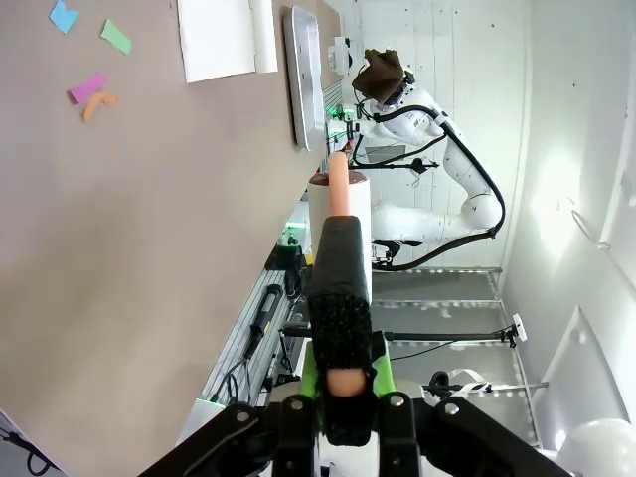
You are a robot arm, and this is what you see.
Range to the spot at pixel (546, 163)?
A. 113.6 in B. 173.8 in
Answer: A
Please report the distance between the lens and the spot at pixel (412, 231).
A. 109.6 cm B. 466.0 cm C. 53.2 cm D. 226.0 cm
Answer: A
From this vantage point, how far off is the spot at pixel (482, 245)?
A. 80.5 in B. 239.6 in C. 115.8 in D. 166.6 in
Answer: D
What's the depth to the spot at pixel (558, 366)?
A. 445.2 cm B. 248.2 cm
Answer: B
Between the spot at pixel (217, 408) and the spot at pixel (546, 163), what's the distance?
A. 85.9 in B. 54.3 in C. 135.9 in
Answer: C
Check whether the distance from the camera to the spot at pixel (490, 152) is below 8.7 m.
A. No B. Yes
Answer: B
